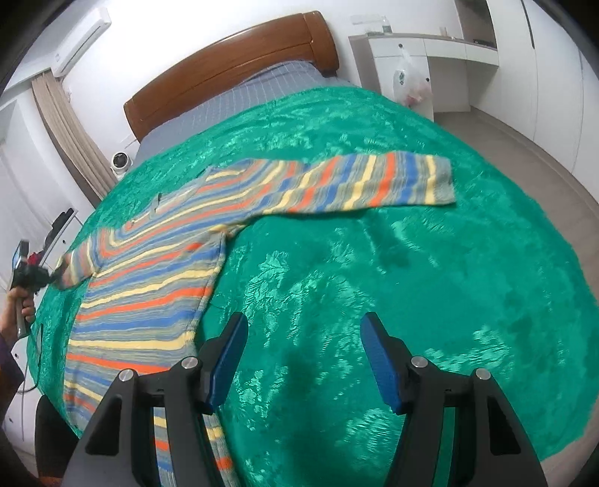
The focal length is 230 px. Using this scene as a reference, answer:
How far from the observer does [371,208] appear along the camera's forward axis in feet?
0.75

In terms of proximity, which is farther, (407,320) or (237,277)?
(237,277)

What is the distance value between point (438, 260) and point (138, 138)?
233.0 centimetres

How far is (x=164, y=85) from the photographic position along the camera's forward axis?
4.045 feet

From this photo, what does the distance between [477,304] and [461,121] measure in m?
2.27

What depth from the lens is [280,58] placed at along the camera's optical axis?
121.2 centimetres

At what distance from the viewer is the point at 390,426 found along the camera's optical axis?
105mm

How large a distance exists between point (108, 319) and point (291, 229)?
298 millimetres

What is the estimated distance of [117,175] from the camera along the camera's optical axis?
1.65 m

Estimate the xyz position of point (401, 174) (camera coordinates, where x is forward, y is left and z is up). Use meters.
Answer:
(0.239, -0.115, 0.096)

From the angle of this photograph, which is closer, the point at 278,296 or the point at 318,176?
the point at 278,296

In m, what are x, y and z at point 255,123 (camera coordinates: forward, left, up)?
(0.633, 0.147, 0.422)

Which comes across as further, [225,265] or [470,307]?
[225,265]

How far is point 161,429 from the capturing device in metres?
0.13

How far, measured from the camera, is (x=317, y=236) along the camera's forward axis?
23.3 cm

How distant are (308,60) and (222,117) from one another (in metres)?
0.80

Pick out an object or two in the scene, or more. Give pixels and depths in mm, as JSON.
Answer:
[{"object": "green bedspread", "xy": [412, 270], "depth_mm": 172}, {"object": "striped sweater", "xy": [157, 277], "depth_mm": 257}, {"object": "white cabinet", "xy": [383, 70], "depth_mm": 1065}, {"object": "wooden headboard", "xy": [232, 64], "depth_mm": 1220}]

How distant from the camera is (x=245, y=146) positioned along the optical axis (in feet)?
1.64
